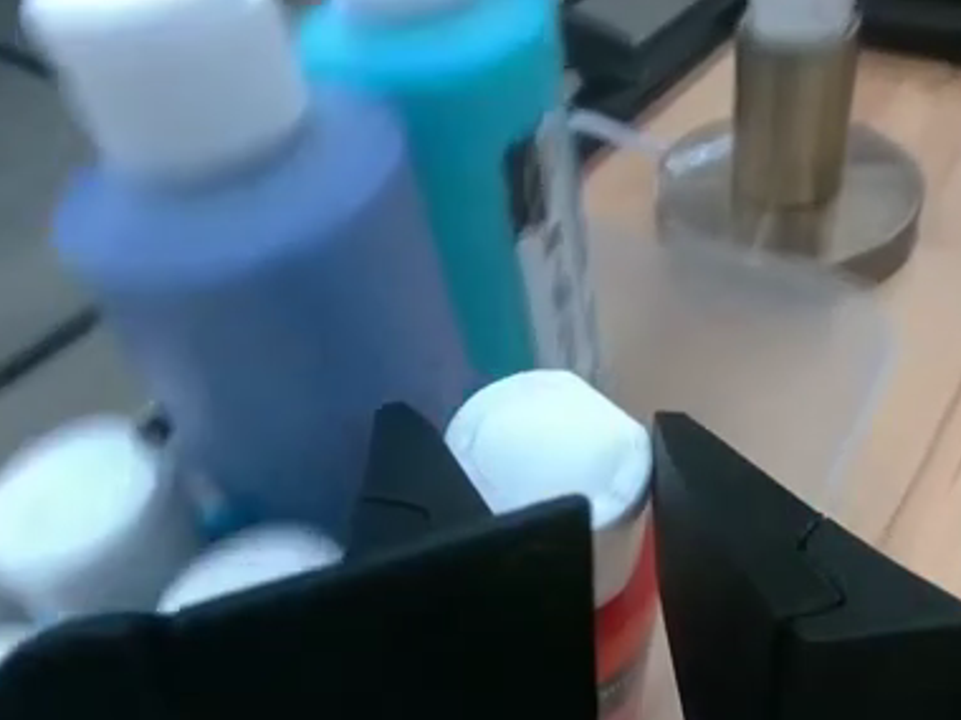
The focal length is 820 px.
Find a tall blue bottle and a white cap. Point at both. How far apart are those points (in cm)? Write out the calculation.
Tall blue bottle: pixel (244, 243), depth ≈ 9.8 cm
White cap: pixel (155, 21), depth ≈ 8.9 cm
Difference in the image plane ≈ 2.4 cm
Depth difference = 9.8 - 8.9 = 0.9 cm
Total distance = sqrt(difference in the image plane^2 + depth difference^2) = sqrt(2.4^2 + 0.9^2) = 2.6 cm
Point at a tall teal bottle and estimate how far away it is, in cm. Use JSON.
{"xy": [436, 31], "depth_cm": 13.2}
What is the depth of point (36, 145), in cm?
222.2
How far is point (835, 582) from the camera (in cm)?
6.5
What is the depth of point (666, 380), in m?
0.26
